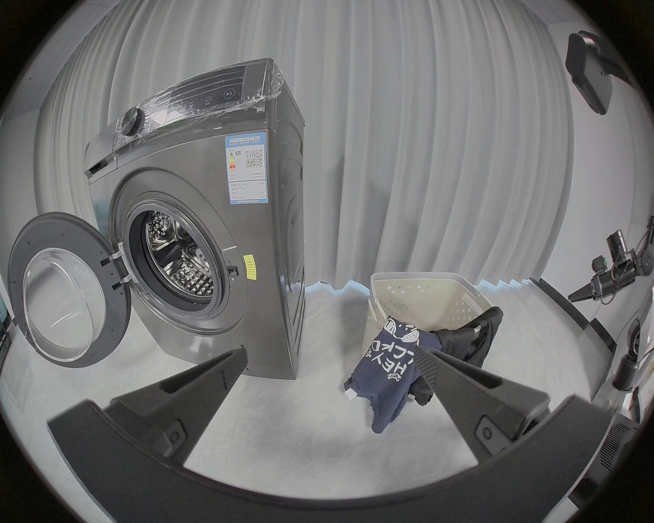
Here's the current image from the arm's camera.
What depth does the camera see the surface at (330, 369) at? Reply in plain English.
=> The surface at (330, 369) sits 61.6 centimeters from the camera.
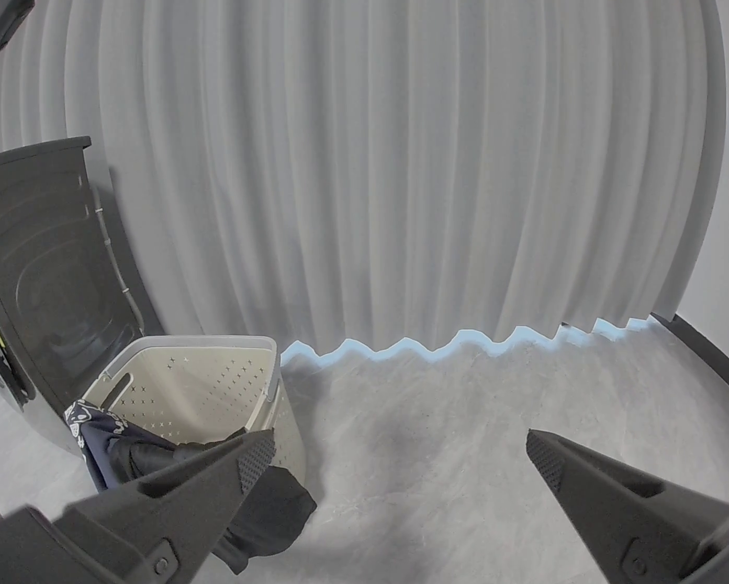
What depth does the camera see the surface at (265, 61) at? Reply in plain English.
=> The surface at (265, 61) sits 58.1 centimeters from the camera.
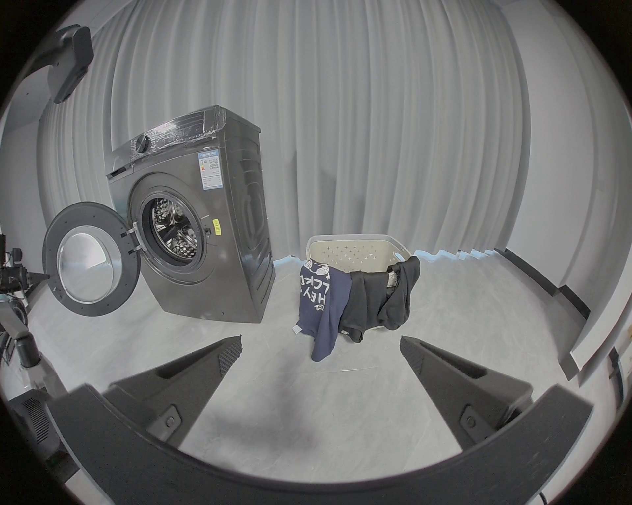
What depth does the camera see the basket at (355, 252) at? Reply in plain English.
=> The basket at (355, 252) sits 78.2 centimeters from the camera.
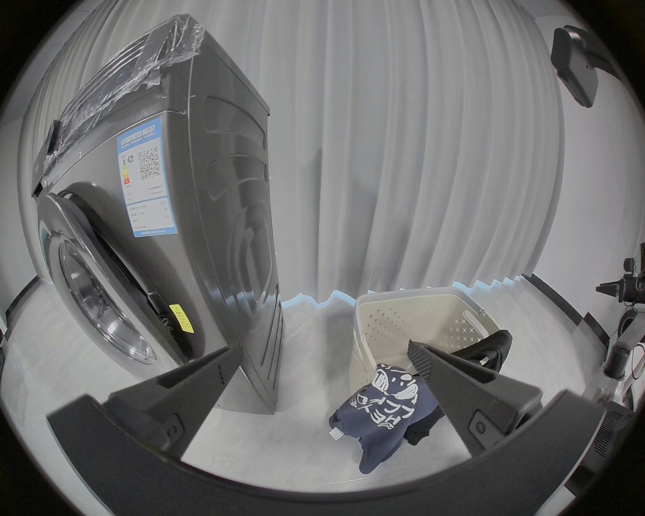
What depth does the camera see the cream laundry basket at (416, 319) at? Reply in plain English.
=> The cream laundry basket at (416, 319) sits 52.1 centimeters from the camera.
